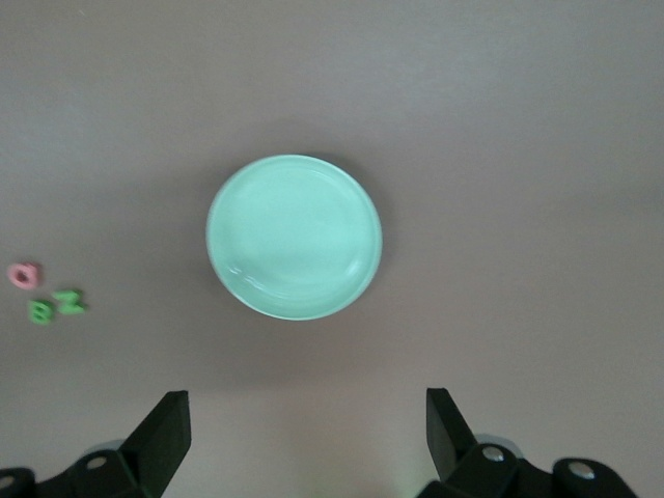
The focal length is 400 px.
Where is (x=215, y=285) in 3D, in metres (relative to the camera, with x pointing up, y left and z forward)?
(-0.045, 0.151, 0.510)

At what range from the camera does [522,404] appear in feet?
1.817

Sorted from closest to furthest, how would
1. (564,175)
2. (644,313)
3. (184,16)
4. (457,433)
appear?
1. (457,433)
2. (184,16)
3. (564,175)
4. (644,313)

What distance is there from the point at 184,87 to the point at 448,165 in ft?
1.001

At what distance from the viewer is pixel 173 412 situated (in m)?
0.133

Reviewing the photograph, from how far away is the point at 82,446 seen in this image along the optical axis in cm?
60.2

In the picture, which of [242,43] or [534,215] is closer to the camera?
[242,43]

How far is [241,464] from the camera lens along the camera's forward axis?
0.604 meters

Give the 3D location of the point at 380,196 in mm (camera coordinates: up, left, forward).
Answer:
(63, -53, 468)

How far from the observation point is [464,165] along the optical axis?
1.488ft

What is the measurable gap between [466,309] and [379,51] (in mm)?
322

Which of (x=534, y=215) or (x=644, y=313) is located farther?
(x=644, y=313)

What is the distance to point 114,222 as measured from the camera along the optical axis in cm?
48.6

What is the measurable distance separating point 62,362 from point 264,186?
15.24 inches

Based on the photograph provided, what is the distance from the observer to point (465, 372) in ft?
1.772

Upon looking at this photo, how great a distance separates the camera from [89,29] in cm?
42.0

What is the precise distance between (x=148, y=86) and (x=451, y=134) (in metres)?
0.337

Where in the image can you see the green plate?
(295, 238)
